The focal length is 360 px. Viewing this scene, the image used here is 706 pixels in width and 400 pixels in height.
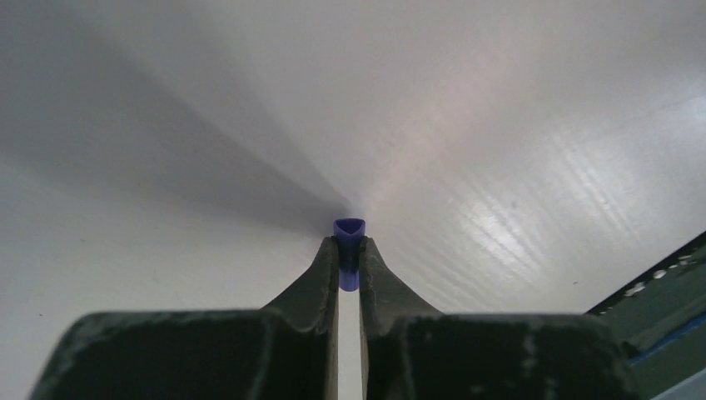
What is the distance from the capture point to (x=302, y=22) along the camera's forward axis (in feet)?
0.368

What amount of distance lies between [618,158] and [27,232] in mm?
243

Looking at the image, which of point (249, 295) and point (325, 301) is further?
point (249, 295)

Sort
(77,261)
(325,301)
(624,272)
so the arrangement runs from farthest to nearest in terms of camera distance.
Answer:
(624,272) → (77,261) → (325,301)

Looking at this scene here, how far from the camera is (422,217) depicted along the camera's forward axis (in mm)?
157

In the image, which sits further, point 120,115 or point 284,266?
point 284,266

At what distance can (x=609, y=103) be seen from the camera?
142 millimetres

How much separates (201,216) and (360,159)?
0.067 metres

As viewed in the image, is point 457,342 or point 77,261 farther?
point 77,261

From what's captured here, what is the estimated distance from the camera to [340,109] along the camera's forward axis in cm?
12.8

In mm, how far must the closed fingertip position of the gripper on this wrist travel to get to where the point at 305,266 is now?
27

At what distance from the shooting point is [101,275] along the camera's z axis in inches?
5.85

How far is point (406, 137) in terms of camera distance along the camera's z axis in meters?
0.137

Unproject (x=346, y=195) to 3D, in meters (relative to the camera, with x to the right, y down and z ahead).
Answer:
(-0.003, -0.002, 0.146)

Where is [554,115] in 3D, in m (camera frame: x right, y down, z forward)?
(0.079, -0.034, 0.141)

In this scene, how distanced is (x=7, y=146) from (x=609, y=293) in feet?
0.931

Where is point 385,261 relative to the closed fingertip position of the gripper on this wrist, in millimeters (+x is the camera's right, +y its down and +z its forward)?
(16, 10, 17)

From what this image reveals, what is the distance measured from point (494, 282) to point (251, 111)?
0.144 metres

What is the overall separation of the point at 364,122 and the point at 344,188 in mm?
28

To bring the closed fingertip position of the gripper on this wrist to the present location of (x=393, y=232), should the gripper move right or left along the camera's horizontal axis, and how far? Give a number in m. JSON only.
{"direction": "right", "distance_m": 0.019}

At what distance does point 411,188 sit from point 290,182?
0.049 metres

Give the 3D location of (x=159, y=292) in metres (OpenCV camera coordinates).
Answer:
(-0.086, 0.040, 0.157)

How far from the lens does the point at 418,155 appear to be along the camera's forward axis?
14.1 centimetres

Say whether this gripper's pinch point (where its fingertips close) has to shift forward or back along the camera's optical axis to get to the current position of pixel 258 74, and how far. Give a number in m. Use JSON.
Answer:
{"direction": "back", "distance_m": 0.031}

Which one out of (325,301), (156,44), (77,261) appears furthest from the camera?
(77,261)

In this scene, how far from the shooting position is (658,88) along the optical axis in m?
0.141

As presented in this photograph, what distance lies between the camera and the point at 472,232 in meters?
0.165
